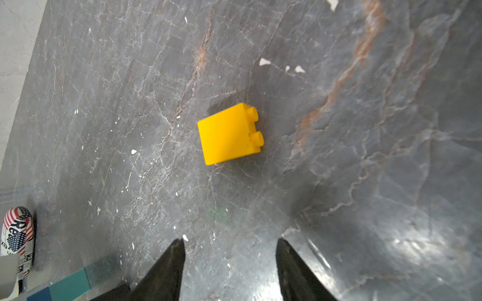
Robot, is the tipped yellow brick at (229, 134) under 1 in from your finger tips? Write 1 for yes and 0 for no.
0
